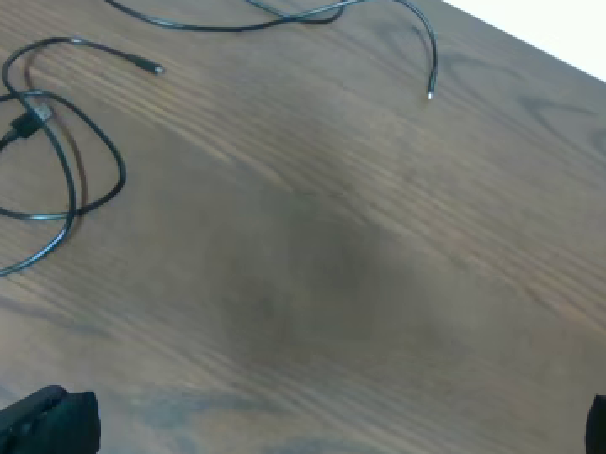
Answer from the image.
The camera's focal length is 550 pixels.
Prompt: How far from the camera would you say the surface at [51, 313] is? [cm] Reply in plain English.
Response: 41.7 centimeters from the camera.

Prompt: I need to know if the surface at [591, 73] is closer than 28 centimeters to the camera.
Response: Nope

Prompt: how far away is the surface at [199, 185] from the camera in this shot
[cm] Reply in plain English.
Response: Somewhere near 48.9 centimeters.

Prompt: How far into the scene is the surface at [345, 222], counting from the camera? [cm] Reply in plain English.
Response: I'd estimate 50.2 centimeters.

Prompt: Can you see whether the surface at [167, 453] or the surface at [15, 167] is farther from the camera? Reply in plain English.
Response: The surface at [15, 167] is further.

Prompt: The surface at [595, 379] — depth? [cm] Reply in plain English.
Response: The depth is 48.2 centimeters.

Prompt: Measure how far the surface at [199, 185] and the surface at [591, 73] are from each other. [cm] Reply in plain English.
Response: Roughly 52.0 centimeters in a straight line.

